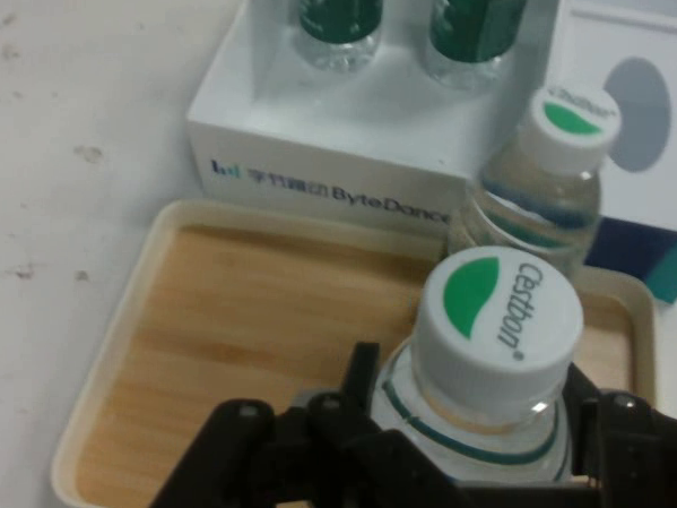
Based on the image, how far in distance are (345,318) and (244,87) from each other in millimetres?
174

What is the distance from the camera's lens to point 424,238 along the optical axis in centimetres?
42.1

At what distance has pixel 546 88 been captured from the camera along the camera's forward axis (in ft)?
0.814

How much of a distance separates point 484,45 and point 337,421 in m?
0.383

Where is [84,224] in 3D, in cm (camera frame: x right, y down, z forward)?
(-16.4, -1.9, 44.4)

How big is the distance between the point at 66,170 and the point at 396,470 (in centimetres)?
41.9

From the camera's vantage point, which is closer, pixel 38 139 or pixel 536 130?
pixel 536 130

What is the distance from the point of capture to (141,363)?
39.4 centimetres

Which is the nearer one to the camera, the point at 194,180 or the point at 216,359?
the point at 216,359

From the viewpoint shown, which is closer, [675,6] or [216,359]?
[216,359]

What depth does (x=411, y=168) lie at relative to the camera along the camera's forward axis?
36.9 centimetres

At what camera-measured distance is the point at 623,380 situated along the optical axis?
15.31 inches

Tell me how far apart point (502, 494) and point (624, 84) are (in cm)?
35.8

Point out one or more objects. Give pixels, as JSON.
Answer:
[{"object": "white cap", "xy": [500, 318]}]

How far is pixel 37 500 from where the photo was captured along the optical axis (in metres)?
0.358

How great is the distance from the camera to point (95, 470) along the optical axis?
36.5 centimetres

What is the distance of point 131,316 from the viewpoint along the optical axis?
40.5 cm

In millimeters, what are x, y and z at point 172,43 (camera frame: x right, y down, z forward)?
(-127, -161, 527)
